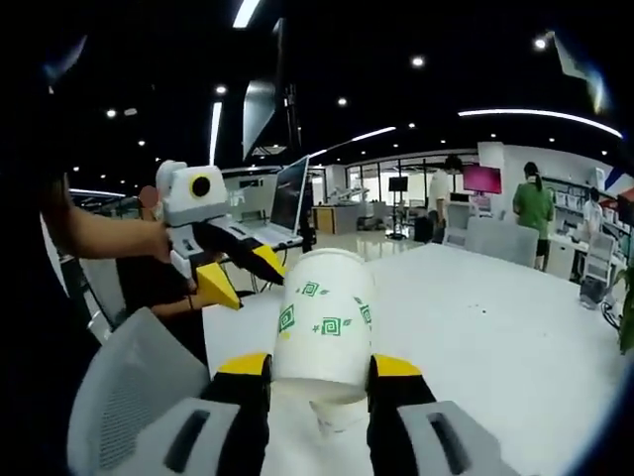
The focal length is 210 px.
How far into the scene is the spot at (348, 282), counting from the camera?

roughly 12.0 centimetres

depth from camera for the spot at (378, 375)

roughly 8.2 centimetres

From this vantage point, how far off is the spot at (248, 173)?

roughly 528.0 centimetres

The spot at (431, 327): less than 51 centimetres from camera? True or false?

true

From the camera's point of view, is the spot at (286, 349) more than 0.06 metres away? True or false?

true

